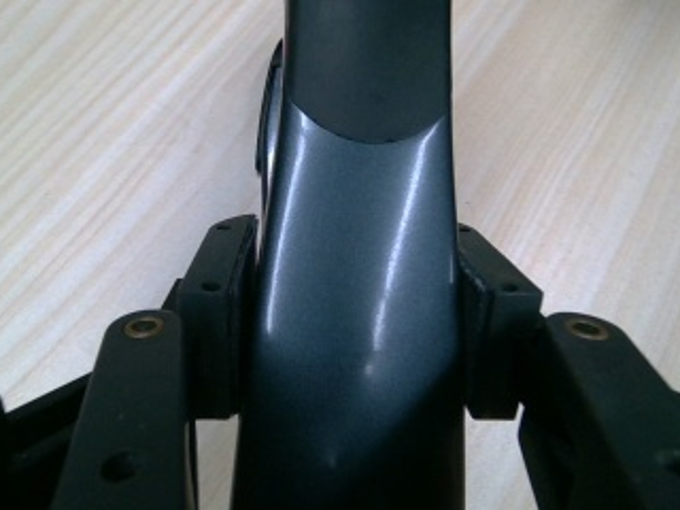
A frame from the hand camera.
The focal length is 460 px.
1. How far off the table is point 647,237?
about 0 millimeters
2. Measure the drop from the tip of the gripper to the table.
about 46 millimeters
